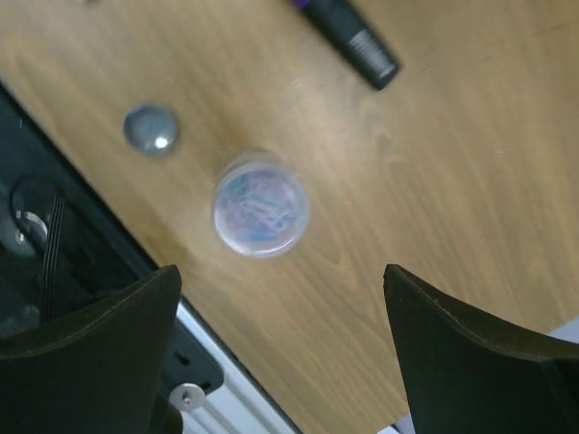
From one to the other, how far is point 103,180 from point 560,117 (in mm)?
345

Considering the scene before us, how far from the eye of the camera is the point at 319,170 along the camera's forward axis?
0.908 ft

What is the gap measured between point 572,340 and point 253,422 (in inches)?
13.15

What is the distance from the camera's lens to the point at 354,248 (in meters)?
0.303

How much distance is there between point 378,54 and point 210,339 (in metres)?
0.252

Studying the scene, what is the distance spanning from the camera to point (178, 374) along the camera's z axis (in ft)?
1.033

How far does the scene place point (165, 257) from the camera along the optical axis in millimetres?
283

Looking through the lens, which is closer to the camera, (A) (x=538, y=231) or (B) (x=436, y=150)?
(B) (x=436, y=150)

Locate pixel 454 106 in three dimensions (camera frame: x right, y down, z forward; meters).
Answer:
(0.122, -0.082, 0.275)

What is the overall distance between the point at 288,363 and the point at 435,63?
10.56 inches

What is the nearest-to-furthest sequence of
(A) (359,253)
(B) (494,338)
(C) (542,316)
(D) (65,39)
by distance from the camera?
(B) (494,338) → (D) (65,39) → (A) (359,253) → (C) (542,316)

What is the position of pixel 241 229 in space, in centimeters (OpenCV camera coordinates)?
(-3.0, 0.8, 23.5)

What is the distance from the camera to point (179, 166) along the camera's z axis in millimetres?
261

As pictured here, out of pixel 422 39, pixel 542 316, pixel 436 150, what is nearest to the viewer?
pixel 422 39

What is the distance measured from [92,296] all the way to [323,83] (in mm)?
223

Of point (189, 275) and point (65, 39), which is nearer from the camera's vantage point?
point (65, 39)

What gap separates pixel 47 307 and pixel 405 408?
13.23 inches

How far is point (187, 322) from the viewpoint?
0.999ft

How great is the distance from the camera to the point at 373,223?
29.8cm

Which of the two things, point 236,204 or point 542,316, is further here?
point 542,316

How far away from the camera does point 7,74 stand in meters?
0.229

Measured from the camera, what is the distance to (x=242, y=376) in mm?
332

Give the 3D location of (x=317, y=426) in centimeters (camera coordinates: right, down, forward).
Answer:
(2.7, 20.6, 36.3)
